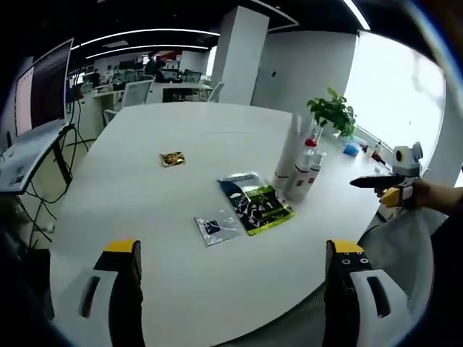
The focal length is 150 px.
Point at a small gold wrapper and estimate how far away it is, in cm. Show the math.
Position in the image: (172, 158)
Edge pixels: (161, 161), (184, 157)
Size in pixels = sqrt((184 - 161)^2 + (161 - 157)^2) = 23 px
Actual size: about 6.2 cm
Depth = focal length * actual size / size in pixels = 150 * 6.2 / 23 = 40.4 cm
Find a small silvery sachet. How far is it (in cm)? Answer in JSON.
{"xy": [215, 228], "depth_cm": 24.6}
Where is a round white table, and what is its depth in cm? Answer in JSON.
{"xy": [181, 217], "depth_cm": 25.1}
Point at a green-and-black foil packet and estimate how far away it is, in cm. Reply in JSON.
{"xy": [257, 204], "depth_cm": 30.5}
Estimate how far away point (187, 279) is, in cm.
16.7
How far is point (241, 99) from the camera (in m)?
3.028
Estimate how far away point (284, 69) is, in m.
2.673
